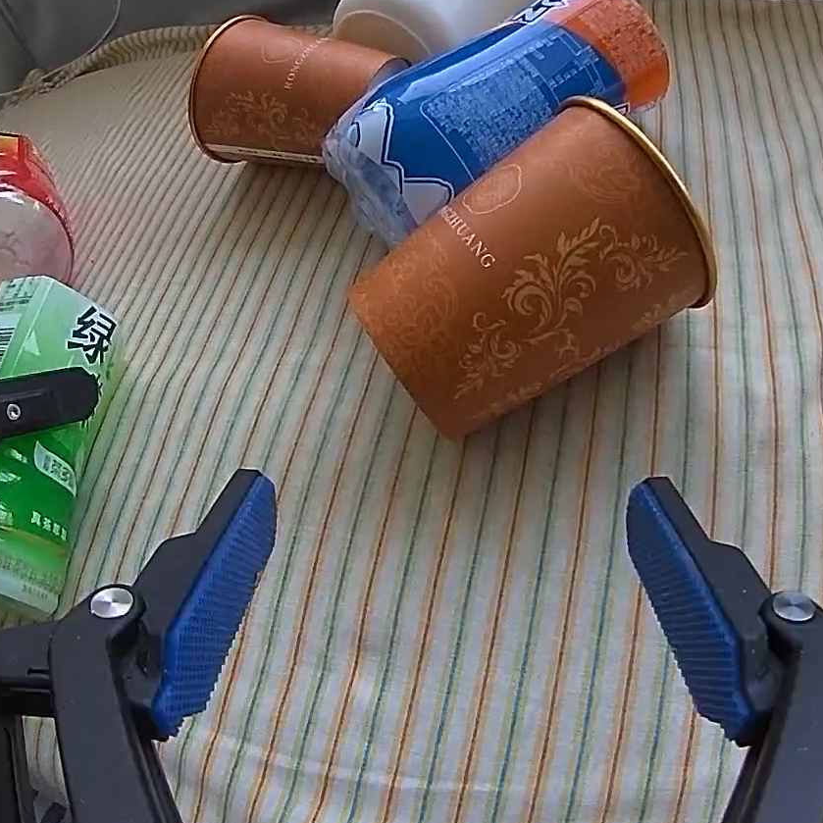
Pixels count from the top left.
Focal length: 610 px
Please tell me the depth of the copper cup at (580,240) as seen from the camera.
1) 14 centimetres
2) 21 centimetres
1
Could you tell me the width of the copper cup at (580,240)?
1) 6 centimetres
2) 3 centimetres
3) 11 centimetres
1
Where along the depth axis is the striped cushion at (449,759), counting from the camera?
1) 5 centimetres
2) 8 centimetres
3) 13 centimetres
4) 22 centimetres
3
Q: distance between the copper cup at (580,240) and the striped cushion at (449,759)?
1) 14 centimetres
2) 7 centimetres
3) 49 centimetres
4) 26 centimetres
1
